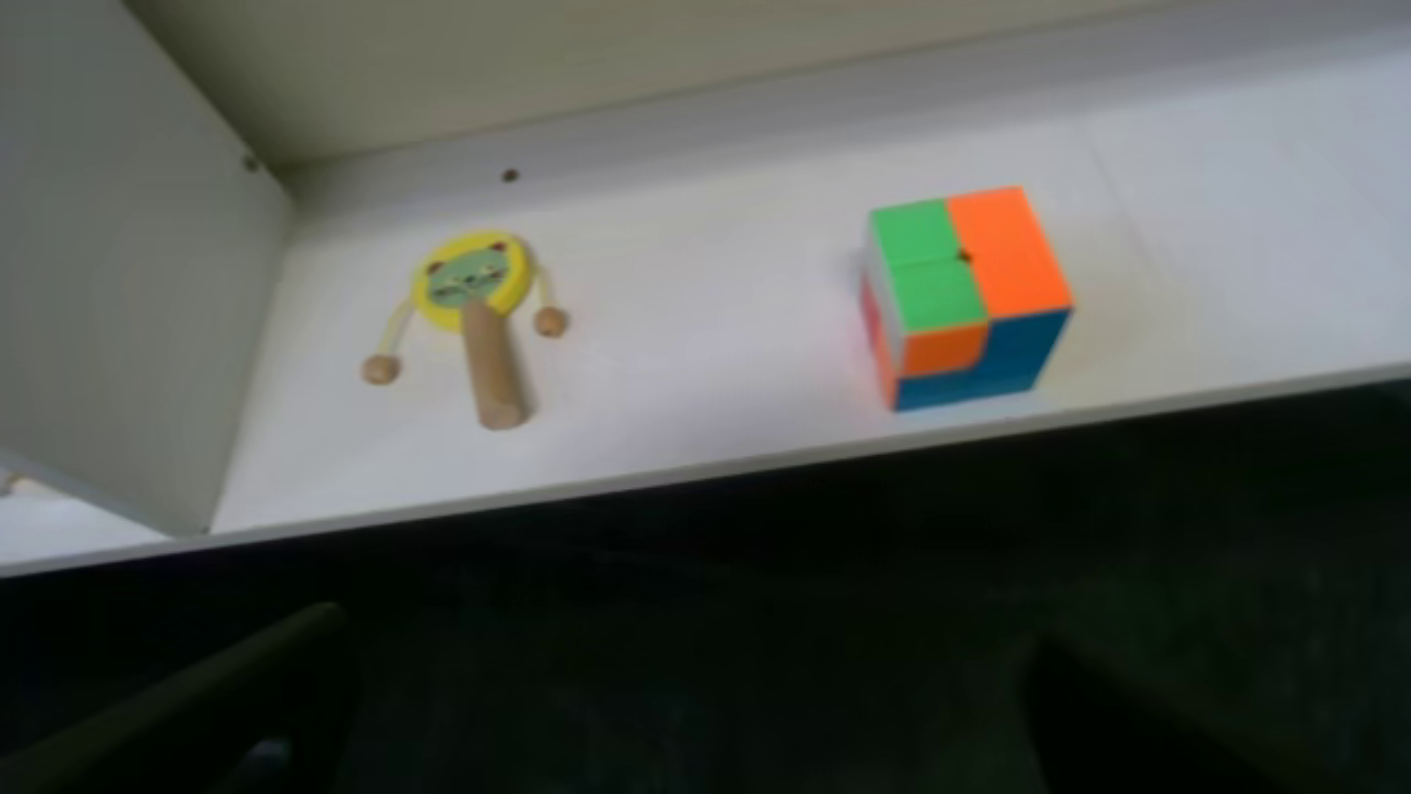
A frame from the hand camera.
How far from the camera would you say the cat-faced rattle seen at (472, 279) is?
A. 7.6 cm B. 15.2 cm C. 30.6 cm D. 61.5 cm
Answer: C.
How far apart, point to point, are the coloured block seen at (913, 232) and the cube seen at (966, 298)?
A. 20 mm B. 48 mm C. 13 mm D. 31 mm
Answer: D.
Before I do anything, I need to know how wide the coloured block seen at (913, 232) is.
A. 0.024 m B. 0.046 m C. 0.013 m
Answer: A.
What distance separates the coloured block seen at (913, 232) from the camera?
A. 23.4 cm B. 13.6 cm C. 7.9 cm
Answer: A.
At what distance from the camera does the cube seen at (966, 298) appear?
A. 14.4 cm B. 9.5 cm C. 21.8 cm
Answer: C.
